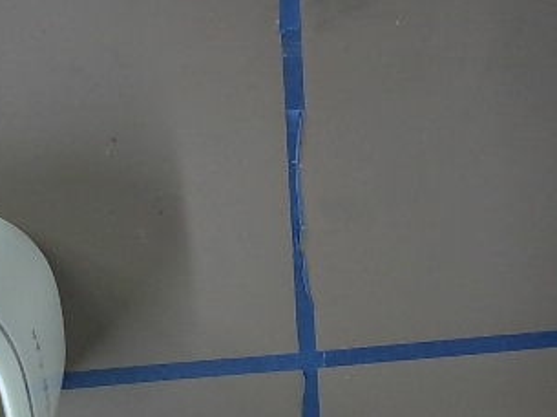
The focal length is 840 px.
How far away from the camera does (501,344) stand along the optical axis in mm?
469

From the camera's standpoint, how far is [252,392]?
1.519 ft

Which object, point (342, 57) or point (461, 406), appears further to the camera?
point (461, 406)

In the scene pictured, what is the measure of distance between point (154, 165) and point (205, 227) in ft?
0.138

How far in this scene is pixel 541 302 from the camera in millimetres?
465

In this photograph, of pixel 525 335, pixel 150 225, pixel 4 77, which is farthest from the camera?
pixel 525 335

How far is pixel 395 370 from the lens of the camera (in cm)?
46.7

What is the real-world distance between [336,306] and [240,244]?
6.3 centimetres

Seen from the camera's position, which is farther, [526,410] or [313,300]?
[526,410]

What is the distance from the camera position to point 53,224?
0.427 meters

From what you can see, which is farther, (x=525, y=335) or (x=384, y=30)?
(x=525, y=335)

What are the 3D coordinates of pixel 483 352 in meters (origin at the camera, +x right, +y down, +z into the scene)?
(0.111, 0.078, 0.470)

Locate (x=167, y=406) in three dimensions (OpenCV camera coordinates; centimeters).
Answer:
(-6.1, 10.8, 46.0)

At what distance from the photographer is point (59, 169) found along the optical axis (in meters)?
0.420

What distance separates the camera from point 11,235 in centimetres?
40.2

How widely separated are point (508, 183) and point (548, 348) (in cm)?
9.7

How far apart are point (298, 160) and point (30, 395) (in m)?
0.180

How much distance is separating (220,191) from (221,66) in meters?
0.063

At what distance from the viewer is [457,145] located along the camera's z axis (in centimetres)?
43.7

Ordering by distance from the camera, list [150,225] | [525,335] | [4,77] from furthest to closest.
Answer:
1. [525,335]
2. [150,225]
3. [4,77]

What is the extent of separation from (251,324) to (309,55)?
145 mm

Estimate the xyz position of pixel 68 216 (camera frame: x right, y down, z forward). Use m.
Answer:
(-0.108, 0.004, 0.427)

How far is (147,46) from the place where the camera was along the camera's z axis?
16.05 inches
